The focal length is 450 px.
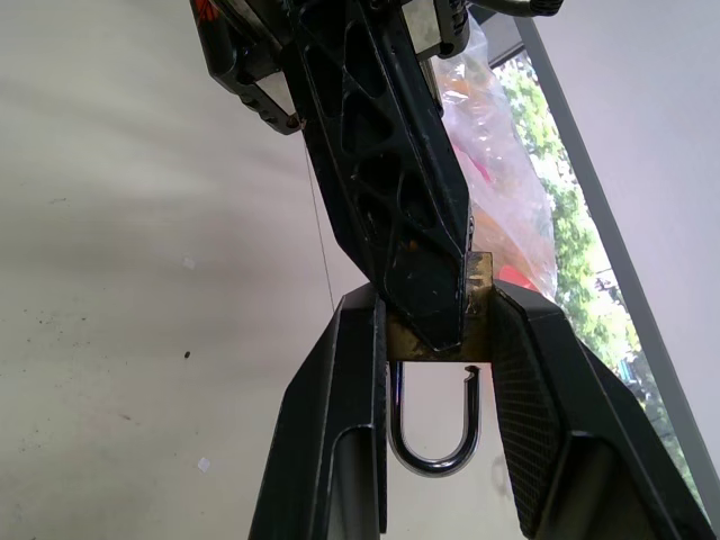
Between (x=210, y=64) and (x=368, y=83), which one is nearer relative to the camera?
(x=368, y=83)

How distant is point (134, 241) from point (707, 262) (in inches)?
28.61

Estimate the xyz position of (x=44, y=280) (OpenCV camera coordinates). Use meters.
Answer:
(-0.126, 0.004, 0.177)

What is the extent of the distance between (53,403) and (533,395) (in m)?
0.172

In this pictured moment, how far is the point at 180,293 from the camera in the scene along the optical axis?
0.221 m

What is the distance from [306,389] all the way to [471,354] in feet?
0.128

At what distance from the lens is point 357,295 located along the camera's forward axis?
89 mm

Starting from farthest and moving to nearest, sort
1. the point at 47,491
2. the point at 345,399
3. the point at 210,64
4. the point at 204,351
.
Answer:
the point at 204,351, the point at 47,491, the point at 210,64, the point at 345,399

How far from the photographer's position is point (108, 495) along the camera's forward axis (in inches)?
6.43

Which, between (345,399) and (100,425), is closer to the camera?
(345,399)

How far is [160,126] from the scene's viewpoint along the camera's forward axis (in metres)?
0.257

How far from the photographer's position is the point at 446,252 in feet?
0.281

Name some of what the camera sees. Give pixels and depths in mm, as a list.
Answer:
- brass padlock (477, 276): 92 mm

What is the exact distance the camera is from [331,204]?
0.318 feet

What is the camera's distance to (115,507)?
16.3 cm

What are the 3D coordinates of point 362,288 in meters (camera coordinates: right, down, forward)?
(0.002, 0.004, 0.093)

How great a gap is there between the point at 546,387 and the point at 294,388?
0.037 metres

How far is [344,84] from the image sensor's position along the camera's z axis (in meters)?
0.090
